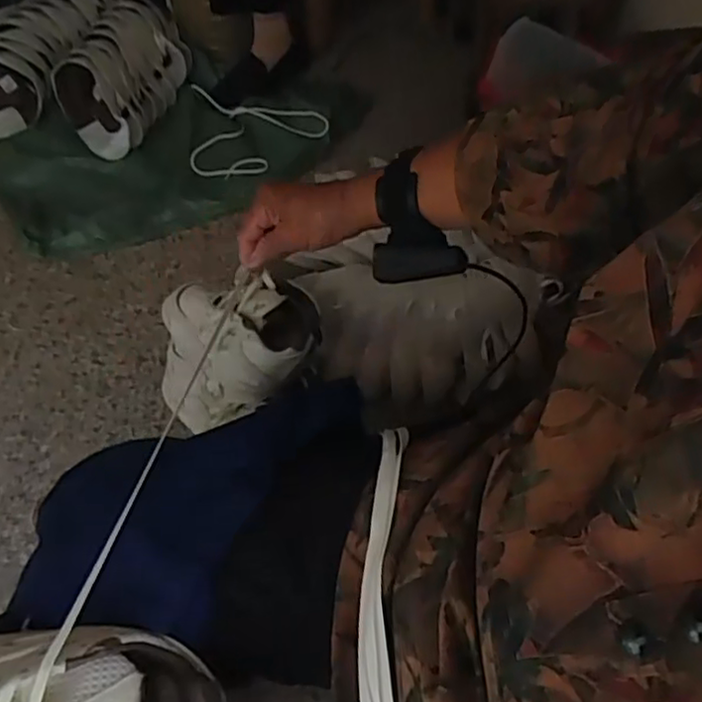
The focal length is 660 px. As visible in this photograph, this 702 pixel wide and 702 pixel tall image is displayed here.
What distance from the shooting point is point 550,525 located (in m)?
0.27

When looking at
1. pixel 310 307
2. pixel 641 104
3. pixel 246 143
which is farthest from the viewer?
pixel 246 143

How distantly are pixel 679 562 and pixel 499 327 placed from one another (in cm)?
69.2

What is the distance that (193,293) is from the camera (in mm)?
818

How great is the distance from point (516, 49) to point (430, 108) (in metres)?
0.42

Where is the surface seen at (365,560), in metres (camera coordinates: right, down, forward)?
(0.009, 0.127, 0.396)

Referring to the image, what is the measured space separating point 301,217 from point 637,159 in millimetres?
273

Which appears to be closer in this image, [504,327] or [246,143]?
[504,327]

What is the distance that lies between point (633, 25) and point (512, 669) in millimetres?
1307

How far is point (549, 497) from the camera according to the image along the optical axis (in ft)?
0.89

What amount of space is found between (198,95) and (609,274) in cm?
127.5

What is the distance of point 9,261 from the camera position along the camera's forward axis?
45.49 inches

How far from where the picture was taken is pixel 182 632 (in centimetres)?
41.8

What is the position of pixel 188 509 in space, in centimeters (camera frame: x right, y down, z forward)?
(-10.5, 10.3, 42.3)

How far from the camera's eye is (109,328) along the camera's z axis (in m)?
1.07

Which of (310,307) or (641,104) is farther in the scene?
(310,307)

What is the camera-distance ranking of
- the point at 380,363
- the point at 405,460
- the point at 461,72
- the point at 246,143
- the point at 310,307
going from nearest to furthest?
1. the point at 405,460
2. the point at 310,307
3. the point at 380,363
4. the point at 246,143
5. the point at 461,72

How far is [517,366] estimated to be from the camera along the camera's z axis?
928 mm

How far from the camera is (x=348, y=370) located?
0.89 metres

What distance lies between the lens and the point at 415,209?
49.4 cm

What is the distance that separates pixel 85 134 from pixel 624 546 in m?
1.38

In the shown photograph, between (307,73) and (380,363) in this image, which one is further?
(307,73)

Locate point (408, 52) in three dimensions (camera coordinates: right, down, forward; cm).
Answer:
(11.8, -62.0, 137.8)
